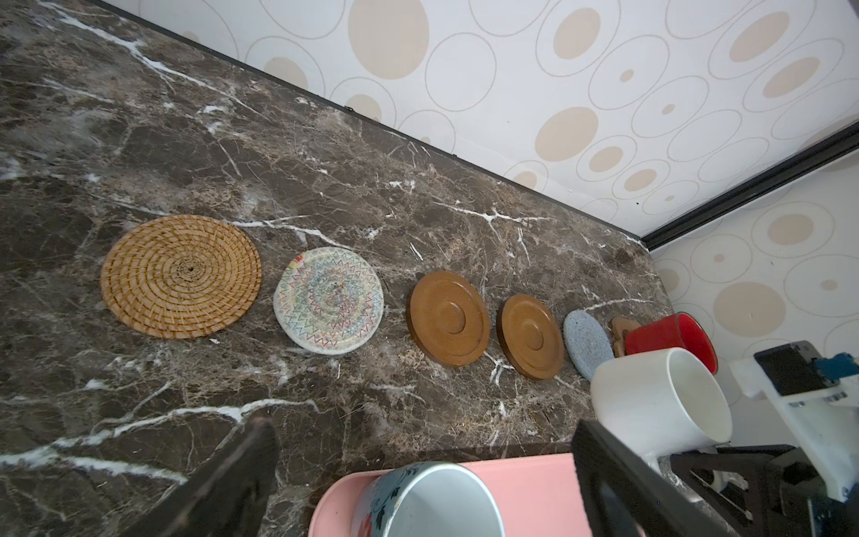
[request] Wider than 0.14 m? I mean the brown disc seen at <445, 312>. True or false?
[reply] false
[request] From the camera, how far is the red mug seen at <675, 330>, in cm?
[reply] The depth is 43.2 cm.
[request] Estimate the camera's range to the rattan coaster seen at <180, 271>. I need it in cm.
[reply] Close to 25.0 cm.
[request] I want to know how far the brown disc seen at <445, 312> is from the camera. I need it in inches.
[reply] About 14.1 in.
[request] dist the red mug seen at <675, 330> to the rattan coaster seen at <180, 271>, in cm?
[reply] Around 59.8 cm.
